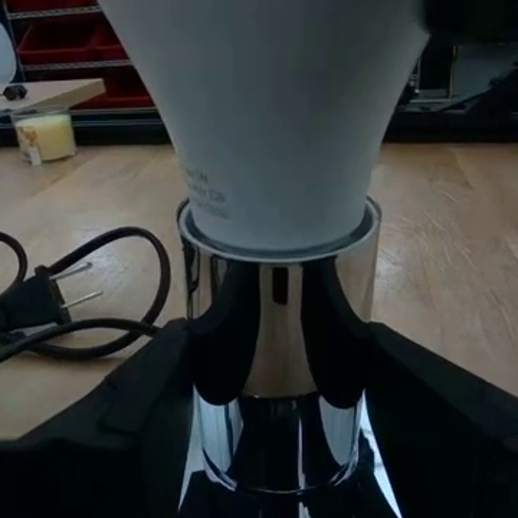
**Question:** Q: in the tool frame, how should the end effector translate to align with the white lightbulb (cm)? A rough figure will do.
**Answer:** 0 centimeters left, 6 centimeters up.

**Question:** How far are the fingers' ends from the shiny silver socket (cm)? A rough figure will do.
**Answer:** 2 centimeters.

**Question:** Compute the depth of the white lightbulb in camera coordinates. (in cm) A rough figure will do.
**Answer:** 6 centimeters.

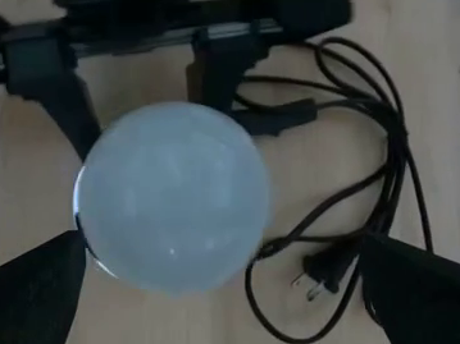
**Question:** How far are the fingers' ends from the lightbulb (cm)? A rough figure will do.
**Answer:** 2 centimeters.

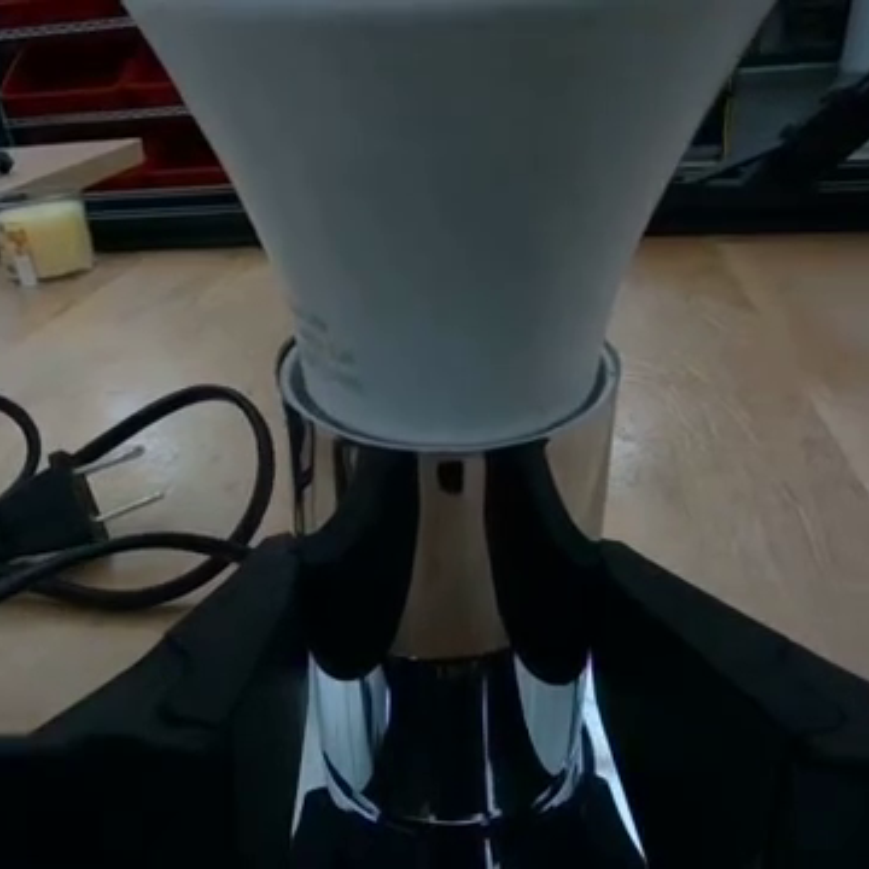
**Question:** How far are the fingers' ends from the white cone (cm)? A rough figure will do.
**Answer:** 7 centimeters.

